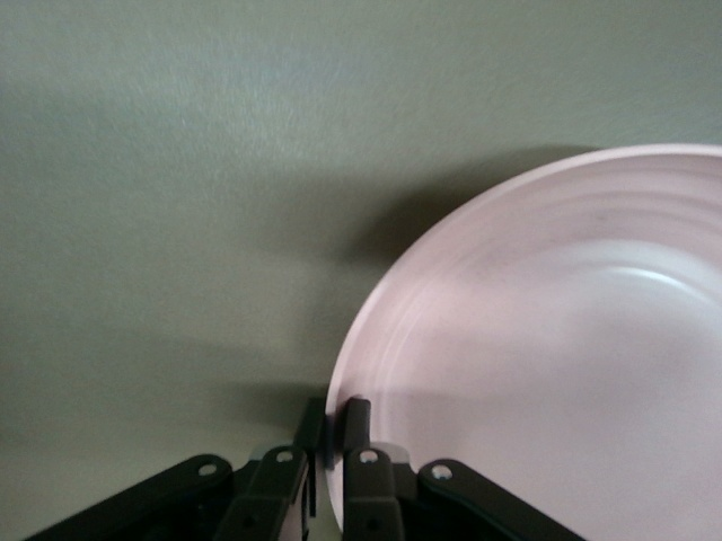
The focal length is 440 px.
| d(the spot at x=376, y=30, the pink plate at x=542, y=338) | 12.0 cm |
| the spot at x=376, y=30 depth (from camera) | 13.7 cm |
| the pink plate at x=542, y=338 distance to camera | 16.0 cm |
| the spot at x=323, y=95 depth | 14.2 cm |
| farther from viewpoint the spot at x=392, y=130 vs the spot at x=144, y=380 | the spot at x=144, y=380 |
